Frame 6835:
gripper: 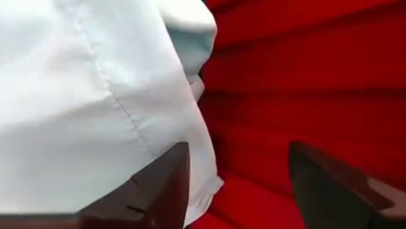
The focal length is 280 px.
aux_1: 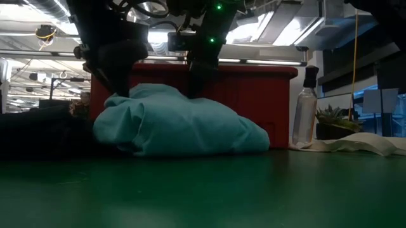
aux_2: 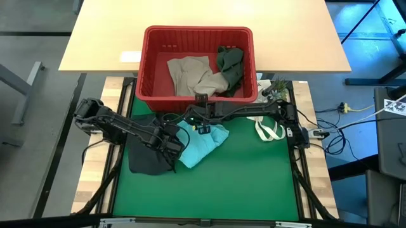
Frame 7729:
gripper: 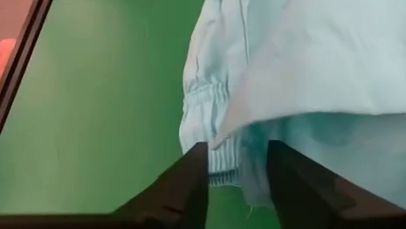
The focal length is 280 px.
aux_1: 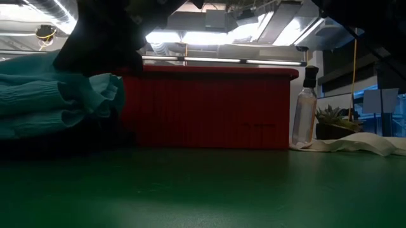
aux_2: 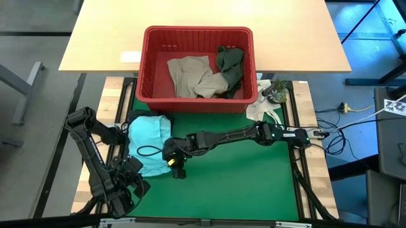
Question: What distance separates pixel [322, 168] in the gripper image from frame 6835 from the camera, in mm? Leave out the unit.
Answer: 79

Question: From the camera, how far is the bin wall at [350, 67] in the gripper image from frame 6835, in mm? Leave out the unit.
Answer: 116

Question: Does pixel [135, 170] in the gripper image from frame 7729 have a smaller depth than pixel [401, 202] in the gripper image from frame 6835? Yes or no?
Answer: No

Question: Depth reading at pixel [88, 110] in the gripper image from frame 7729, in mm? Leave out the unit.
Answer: 245

